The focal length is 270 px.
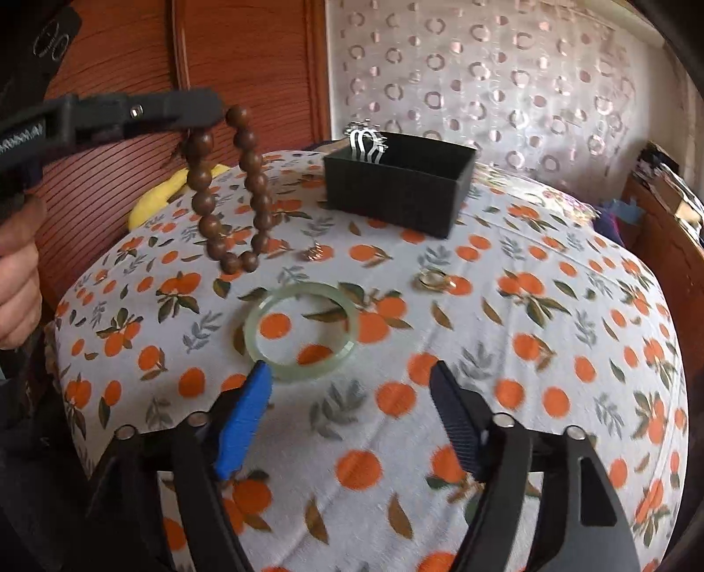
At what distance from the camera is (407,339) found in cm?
15.9

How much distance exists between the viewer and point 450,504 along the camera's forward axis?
3.61 inches

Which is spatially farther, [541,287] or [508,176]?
[508,176]

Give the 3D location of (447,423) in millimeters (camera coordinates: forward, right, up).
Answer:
(90, 37, -48)

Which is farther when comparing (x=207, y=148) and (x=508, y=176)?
(x=508, y=176)

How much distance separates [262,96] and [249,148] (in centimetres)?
110.3

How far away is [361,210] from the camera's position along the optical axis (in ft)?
0.82

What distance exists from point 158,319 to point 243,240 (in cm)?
10.9

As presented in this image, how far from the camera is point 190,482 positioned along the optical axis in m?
0.05

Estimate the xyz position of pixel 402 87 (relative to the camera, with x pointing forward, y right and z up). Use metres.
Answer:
(1.595, 0.398, 1.603)

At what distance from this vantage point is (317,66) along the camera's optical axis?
985 millimetres

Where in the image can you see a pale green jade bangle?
[302, 330]

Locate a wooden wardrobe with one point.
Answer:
[242,66]

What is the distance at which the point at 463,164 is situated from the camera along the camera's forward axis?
0.869 feet

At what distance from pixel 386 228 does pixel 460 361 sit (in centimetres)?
14.2

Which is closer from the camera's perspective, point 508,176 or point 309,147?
point 508,176

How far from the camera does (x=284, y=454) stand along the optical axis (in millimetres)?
114

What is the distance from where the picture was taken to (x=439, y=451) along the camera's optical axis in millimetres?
111

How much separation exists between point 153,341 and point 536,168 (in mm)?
2254

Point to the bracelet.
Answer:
(229, 188)
